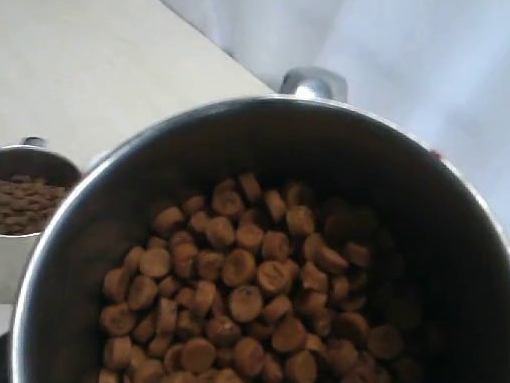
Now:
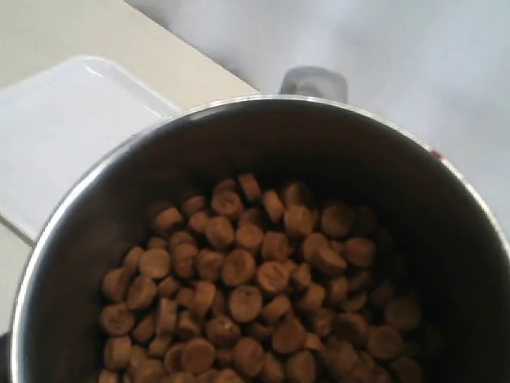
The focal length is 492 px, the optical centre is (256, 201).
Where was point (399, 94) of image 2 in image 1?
[499, 176]
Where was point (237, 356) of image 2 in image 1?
on the gripper
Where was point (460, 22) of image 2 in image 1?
out of view
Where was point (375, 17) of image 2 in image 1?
[482, 104]
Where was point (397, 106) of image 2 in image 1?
[496, 187]
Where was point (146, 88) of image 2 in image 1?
hidden
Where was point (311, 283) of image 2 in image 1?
moved
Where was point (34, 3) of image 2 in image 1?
[174, 69]
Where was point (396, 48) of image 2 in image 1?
[500, 133]
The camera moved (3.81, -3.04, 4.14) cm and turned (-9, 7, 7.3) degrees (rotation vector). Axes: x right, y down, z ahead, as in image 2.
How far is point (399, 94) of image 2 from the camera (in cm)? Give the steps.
Same point in image 1: (499, 176)
Lens distortion: small
Without the rotation = (499, 176) rotated by (9, -7, -7.3) degrees = (423, 74)
Shift in x = 423 − 399 = 24 px
Pixels from centre = 423 − 256 = 167 px
Depth = (focal length × move right − pixels from centre × move ahead) / shift = (492 × 3.81 − 167 × 4.14) / 24 = (1874.52 − 691.38) / 24 = 1183.14 / 24 = 49.3 cm
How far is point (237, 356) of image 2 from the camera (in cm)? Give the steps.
Same point in image 1: it moves with the camera, so can't triangulate
Depth ≈ 8.1 cm
